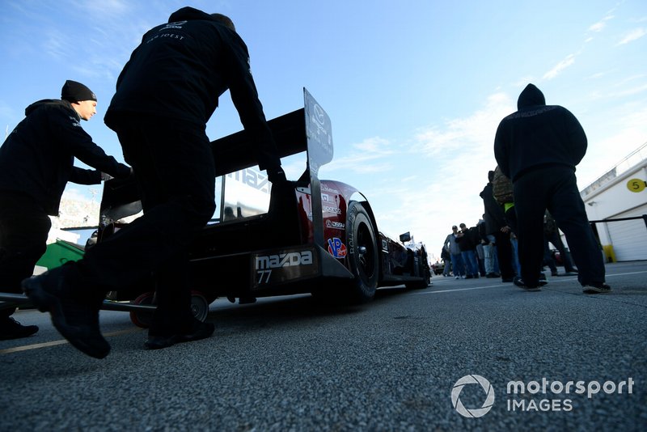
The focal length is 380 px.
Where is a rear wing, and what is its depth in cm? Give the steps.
Position in the image: (243, 156)
Opposite edges: (101, 203), (331, 135)
Apparent size = sqrt((331 - 101)^2 + (203 - 135)^2) = 240 px
Actual size ≈ 175.0 cm
Distance = focal length * actual size / apparent size = 380 * 175.0 / 240 = 277.1 cm
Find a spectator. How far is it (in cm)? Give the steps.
Position in the image: (547, 186)
Opposite edges: (526, 86), (586, 293)
Apparent size = sqrt((586 - 526)^2 + (293 - 86)^2) = 216 px
Actual size ≈ 161.6 cm
Distance = focal length * actual size / apparent size = 380 * 161.6 / 216 = 284.3 cm
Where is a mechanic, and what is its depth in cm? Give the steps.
Position in the image: (163, 177)
Opposite edges: (100, 357), (219, 14)
Apparent size = sqrt((219 - 100)^2 + (357 - 14)^2) = 363 px
Actual size ≈ 154.5 cm
Distance = focal length * actual size / apparent size = 380 * 154.5 / 363 = 161.7 cm
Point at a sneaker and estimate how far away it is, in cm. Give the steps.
Position in the image: (69, 310)
Opposite edges: (40, 275), (106, 355)
Apparent size = sqrt((106 - 40)^2 + (355 - 275)^2) = 104 px
Actual size ≈ 35.1 cm
Distance = focal length * actual size / apparent size = 380 * 35.1 / 104 = 128.2 cm
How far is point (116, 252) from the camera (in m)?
1.377
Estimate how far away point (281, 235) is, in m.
2.212
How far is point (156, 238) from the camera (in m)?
1.466
